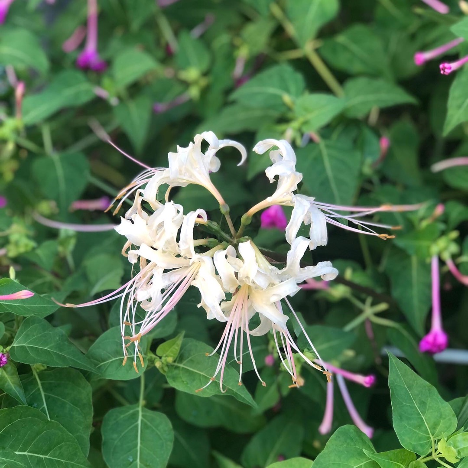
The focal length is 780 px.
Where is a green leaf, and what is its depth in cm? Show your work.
Pixel: (417, 409)
Edge pixels: (389, 353), (433, 444)
Apparent size = √((433 - 389)² + (444 - 353)²) = 101 px
Actual size ≈ 4.6 cm
Depth = focal length × actual size / apparent size = 780 × 4.6 / 101 = 35.5 cm
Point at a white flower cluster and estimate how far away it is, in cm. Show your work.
Pixel: (215, 258)
Edge pixels: (116, 229), (333, 277)
Apparent size = √((333 - 116)² + (277 - 229)²) = 222 px
Actual size ≈ 9.8 cm
Depth = focal length × actual size / apparent size = 780 × 9.8 / 222 = 34.4 cm
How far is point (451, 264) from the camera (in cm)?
47.7
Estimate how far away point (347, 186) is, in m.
0.450
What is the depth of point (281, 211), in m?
0.442
